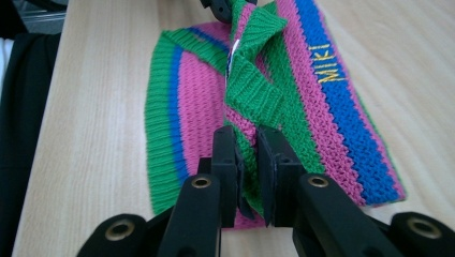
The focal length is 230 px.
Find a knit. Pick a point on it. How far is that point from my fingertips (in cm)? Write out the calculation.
Where the fingertips would meet: at (245, 141), depth ≈ 11.2 cm
Knit: at (281, 88), depth ≈ 14.1 cm
Ahead = object depth − fingertip depth = 14.1 − 11.2 = 2.9 cm
Right of the fingertips ≈ 2.4 cm
Down from the fingertips ≈ -3.1 cm
Total distance = √(ahead² + right² + down²) = √(2.9² + 2.4² + (-3.1)²) = 4.9 cm
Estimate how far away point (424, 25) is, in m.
0.211
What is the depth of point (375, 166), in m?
0.096
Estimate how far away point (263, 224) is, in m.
0.128
